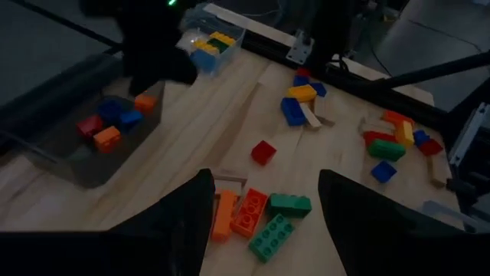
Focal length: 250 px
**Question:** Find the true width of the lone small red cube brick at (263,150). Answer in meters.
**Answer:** I'd put it at 0.034 m.

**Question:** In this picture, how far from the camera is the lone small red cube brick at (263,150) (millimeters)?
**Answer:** 432 mm, roughly.

